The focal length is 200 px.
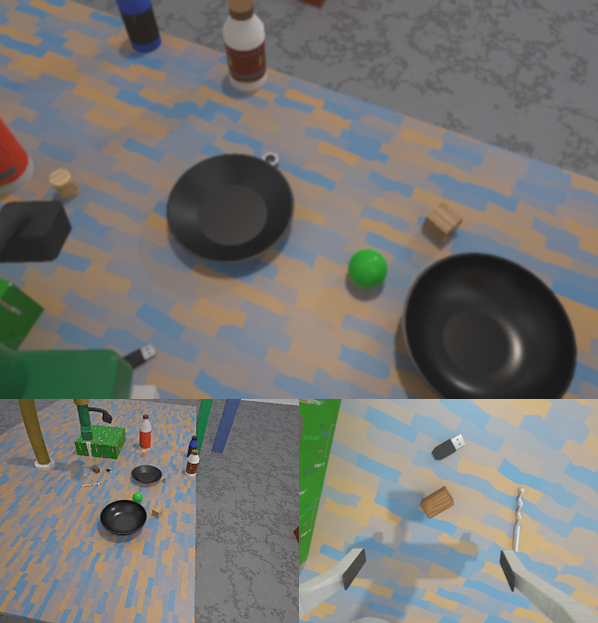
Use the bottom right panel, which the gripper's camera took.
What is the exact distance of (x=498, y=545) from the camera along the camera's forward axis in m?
0.27

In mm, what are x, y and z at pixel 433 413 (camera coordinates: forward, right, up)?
(211, -16, 103)

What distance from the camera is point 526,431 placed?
21.9 cm

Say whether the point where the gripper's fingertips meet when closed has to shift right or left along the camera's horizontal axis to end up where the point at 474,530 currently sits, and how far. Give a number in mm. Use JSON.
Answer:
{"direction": "right", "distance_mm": 46}

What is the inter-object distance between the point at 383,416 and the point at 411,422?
30 millimetres

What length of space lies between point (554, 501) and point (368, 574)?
0.27 m

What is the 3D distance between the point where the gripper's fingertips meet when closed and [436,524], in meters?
0.11

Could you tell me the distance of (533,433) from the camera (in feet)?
0.72

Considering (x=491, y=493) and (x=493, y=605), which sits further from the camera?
(x=493, y=605)

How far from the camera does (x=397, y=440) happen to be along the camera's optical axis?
219mm

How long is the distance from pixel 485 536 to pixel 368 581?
0.18m

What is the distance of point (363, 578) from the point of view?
284mm

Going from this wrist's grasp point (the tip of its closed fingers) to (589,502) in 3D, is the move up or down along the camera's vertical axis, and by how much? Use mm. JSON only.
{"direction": "up", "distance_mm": 44}

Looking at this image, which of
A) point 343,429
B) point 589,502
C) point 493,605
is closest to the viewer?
point 343,429

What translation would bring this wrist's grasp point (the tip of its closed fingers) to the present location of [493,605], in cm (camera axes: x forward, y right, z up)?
(15.7, 8.0, -11.1)

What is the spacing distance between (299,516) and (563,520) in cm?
31.0

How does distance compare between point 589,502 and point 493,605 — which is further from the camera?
point 493,605

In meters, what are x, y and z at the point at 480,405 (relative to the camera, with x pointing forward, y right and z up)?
(0.209, 0.034, 0.111)

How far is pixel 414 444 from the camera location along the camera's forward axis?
0.726 feet

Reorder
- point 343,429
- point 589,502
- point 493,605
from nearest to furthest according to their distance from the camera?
point 343,429, point 589,502, point 493,605

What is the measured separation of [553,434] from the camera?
22.1 cm

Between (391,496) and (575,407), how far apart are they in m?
0.23

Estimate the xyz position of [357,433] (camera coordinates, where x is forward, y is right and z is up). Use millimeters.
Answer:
(216, -98, 85)

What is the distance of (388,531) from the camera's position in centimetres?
25.9

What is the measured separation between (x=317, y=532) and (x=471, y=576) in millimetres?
215

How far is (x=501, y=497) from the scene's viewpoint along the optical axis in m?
0.25
